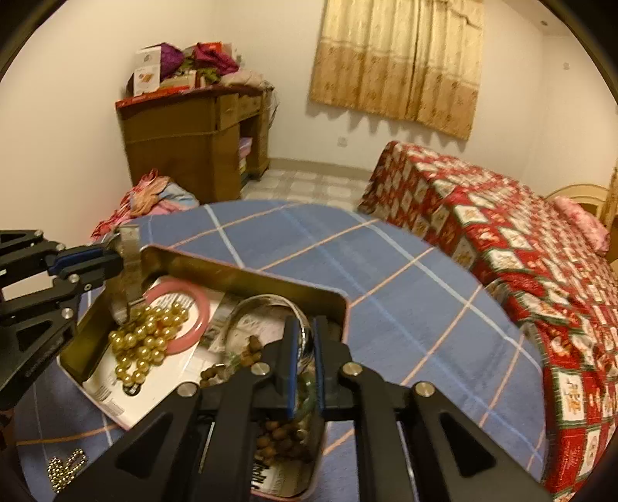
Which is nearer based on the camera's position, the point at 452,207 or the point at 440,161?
the point at 452,207

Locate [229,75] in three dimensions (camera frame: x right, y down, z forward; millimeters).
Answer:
(-435, -1127, 1043)

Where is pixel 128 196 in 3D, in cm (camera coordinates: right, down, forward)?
(-87.3, -33.8, 92.8)

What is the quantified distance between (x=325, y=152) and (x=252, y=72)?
3.511ft

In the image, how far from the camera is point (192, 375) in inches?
6.19

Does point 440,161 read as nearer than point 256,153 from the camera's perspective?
Yes

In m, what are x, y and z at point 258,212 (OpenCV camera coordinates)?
(-0.061, -0.072, 0.326)

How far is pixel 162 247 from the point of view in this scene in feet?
0.647

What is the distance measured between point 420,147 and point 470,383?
1.261 meters

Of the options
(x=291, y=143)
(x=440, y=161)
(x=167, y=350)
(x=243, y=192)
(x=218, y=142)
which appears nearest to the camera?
(x=167, y=350)

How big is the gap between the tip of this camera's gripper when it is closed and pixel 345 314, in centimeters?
4.6

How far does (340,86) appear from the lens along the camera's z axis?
1538mm

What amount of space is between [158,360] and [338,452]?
15.3 cm

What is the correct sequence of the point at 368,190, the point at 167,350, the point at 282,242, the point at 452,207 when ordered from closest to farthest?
the point at 167,350, the point at 282,242, the point at 452,207, the point at 368,190

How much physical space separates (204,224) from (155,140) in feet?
3.363

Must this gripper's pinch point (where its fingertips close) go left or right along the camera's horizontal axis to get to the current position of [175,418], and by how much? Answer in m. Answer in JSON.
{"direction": "left", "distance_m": 0.037}

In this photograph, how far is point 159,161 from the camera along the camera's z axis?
0.979 meters

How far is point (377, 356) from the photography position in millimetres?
186

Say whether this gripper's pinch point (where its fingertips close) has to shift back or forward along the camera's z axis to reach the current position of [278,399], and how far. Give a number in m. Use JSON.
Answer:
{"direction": "back", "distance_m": 0.062}

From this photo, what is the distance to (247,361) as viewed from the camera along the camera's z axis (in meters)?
0.141

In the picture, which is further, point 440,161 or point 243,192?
point 243,192

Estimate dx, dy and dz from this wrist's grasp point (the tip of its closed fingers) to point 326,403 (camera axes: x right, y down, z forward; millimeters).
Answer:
(7, 8, -64)

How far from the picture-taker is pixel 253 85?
1145mm

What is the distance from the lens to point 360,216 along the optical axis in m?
0.342

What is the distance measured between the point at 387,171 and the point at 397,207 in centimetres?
31.1

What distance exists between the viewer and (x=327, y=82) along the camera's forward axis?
1.521 meters

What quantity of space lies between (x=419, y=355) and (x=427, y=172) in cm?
73.0
